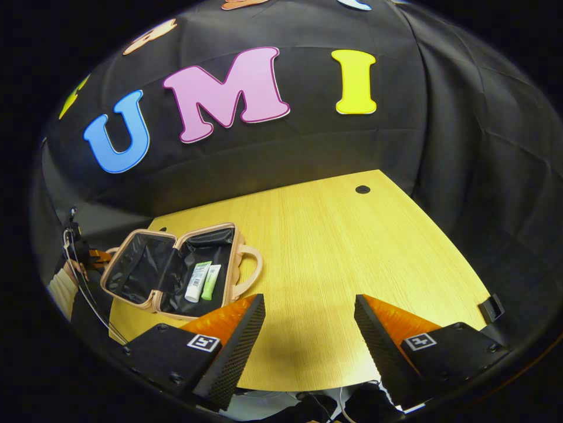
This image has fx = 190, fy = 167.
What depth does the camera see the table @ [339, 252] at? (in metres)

0.450 m.

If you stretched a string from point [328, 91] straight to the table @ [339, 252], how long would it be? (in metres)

0.542 m.

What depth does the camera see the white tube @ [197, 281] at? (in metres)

0.430 m.

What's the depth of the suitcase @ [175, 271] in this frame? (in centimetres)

46.0 cm.

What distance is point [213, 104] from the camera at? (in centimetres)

43.2 cm.

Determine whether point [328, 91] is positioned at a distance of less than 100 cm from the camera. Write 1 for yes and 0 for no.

1

